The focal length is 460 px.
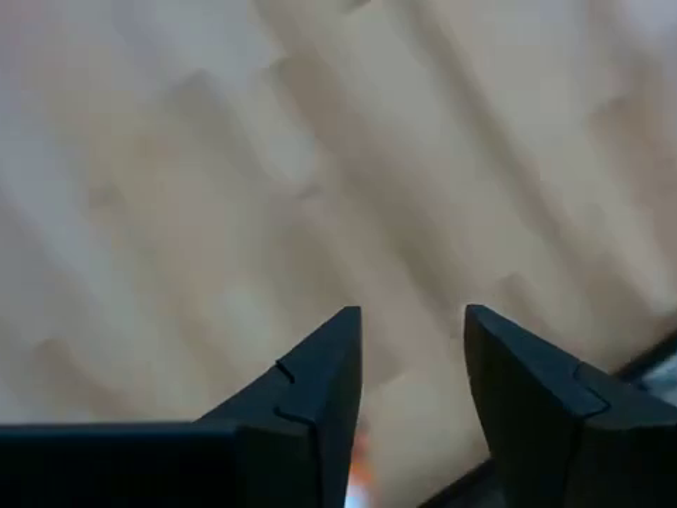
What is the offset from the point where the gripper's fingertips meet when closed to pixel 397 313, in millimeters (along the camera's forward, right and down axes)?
(175, 16, 19)

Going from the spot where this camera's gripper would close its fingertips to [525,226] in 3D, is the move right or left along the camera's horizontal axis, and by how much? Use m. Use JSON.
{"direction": "right", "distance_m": 0.096}

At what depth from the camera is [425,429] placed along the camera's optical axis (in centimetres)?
29.0

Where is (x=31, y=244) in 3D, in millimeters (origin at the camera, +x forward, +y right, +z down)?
(282, -178, -5)

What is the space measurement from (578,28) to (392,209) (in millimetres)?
157

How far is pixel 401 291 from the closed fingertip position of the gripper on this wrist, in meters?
0.175

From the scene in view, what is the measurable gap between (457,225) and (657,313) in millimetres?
145

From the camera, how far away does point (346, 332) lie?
0.089 meters

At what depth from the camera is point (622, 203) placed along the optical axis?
0.273 m

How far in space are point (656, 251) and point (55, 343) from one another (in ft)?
1.232

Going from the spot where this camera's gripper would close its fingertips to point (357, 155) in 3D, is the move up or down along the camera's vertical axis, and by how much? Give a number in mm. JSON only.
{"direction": "up", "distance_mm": 76}

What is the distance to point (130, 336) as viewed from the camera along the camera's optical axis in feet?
0.943

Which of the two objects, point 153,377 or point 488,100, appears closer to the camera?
point 488,100

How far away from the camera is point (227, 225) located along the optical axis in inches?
11.01

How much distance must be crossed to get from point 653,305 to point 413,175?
177 millimetres

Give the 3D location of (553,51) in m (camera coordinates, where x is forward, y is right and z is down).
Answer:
(0.265, 0.130, -0.122)

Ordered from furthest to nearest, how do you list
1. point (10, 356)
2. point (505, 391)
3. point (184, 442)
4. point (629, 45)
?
point (10, 356)
point (629, 45)
point (505, 391)
point (184, 442)

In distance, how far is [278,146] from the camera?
27.4 cm

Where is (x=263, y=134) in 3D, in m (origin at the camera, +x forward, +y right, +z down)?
(0.274, -0.044, -0.070)

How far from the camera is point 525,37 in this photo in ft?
0.869

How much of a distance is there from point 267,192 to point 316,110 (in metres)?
0.056

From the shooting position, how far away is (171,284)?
0.931 ft

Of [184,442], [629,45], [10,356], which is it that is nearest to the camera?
[184,442]

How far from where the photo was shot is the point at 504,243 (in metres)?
0.277

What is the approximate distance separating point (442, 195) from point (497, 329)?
0.196 m

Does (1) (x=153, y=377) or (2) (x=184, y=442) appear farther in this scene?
(1) (x=153, y=377)

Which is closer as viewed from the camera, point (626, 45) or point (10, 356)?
point (626, 45)
